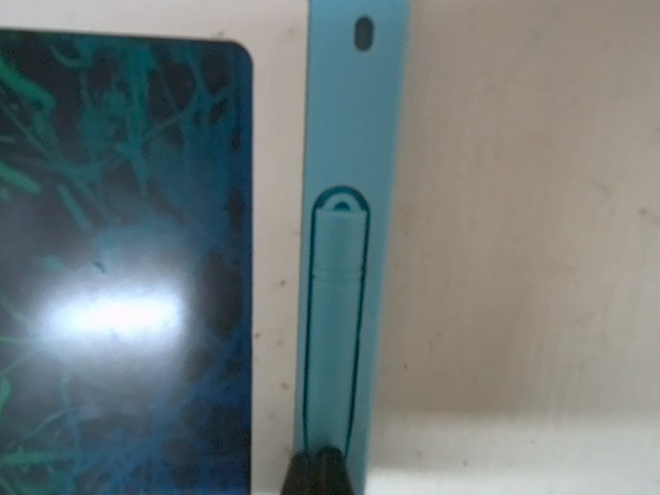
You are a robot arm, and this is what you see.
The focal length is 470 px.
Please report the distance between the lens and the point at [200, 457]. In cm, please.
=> Roughly 10 cm
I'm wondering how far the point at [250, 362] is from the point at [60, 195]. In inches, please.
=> Roughly 2 in
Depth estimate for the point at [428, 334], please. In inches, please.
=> Roughly 4 in
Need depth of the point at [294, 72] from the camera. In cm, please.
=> Roughly 8 cm
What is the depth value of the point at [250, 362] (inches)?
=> Roughly 4 in
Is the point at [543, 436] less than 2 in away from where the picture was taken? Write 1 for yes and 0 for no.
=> 0
